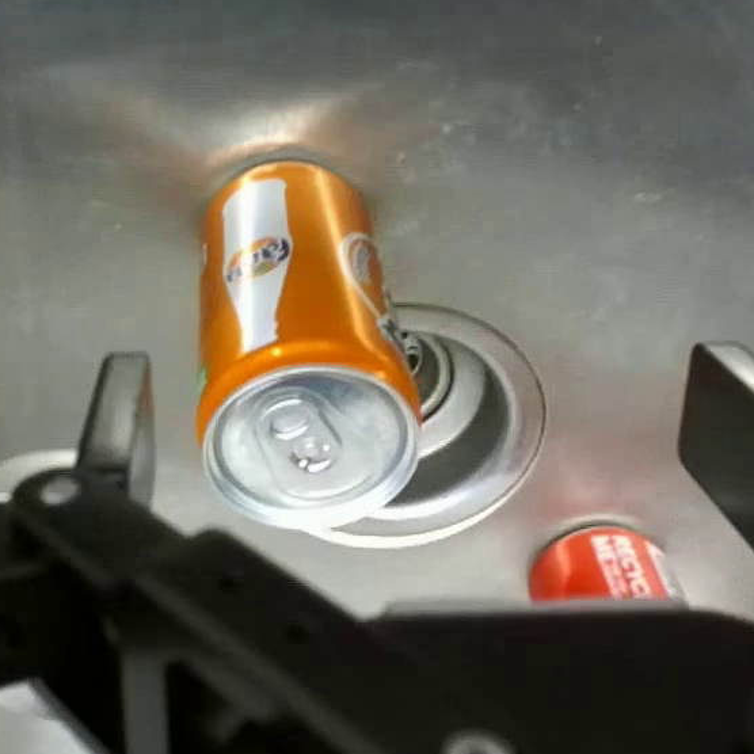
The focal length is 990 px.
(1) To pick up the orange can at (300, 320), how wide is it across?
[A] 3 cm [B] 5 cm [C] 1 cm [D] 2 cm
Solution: B
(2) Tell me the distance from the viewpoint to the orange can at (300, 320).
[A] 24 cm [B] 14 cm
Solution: A
